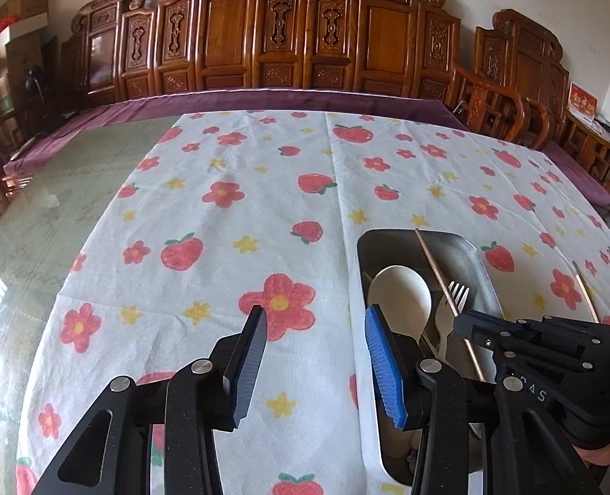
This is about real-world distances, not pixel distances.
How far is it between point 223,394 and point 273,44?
4.239ft

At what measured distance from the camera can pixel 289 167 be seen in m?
0.41

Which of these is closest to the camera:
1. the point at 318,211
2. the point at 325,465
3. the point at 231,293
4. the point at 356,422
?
the point at 325,465

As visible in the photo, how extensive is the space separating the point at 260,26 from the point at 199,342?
1.25 metres

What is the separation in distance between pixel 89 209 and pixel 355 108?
2.892 feet

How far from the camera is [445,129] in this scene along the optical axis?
58.9 centimetres

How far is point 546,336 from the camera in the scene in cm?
13.7

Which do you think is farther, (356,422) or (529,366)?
(356,422)

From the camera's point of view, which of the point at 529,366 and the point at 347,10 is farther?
the point at 347,10

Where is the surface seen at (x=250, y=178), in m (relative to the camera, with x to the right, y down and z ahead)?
(-0.078, -0.097, 0.391)

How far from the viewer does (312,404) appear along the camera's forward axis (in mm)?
195

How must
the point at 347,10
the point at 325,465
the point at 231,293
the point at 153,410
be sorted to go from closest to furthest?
the point at 153,410 → the point at 325,465 → the point at 231,293 → the point at 347,10

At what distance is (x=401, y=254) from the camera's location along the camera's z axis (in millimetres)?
270

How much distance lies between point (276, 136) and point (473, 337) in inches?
17.84

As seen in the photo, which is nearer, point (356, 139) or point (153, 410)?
point (153, 410)

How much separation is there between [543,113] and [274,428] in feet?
3.56

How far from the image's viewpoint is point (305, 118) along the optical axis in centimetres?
55.7

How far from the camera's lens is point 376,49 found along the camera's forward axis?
98.2 centimetres

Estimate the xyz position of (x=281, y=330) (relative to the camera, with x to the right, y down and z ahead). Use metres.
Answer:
(-0.021, 0.072, 0.239)

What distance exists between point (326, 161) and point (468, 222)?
0.771ft

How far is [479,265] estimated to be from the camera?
228mm

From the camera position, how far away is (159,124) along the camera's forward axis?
1.781ft

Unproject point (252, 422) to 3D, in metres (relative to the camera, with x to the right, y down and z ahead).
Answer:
(-0.041, 0.132, 0.183)
